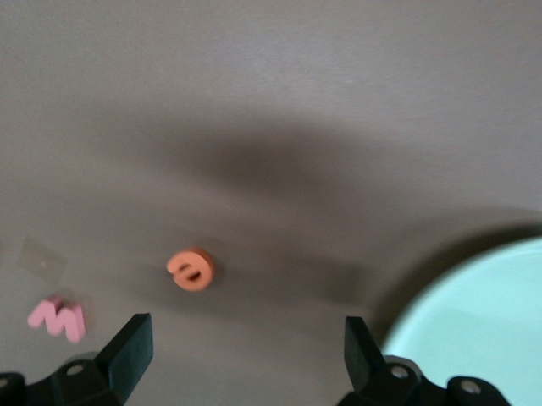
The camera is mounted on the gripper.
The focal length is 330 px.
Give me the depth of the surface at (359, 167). ~18.1 centimeters
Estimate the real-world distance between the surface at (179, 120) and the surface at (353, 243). ~12.2 centimeters
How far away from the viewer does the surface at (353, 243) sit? ~19.2 centimeters
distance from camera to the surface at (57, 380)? ~10.1 centimeters
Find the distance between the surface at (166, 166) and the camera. ~18.9 centimeters
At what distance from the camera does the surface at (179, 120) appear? ~18.2 centimeters
